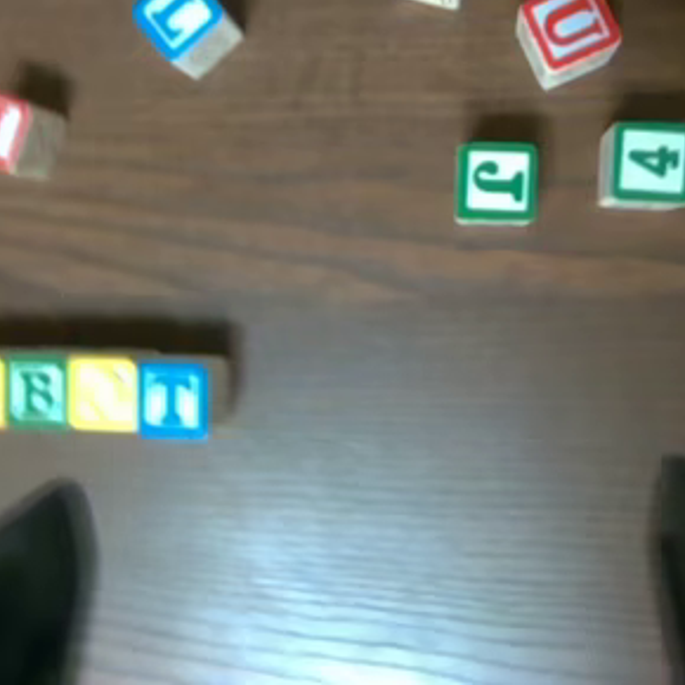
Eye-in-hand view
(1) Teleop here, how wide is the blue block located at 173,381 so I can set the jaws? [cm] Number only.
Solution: 3.0
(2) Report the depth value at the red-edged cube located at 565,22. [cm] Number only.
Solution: 29.4
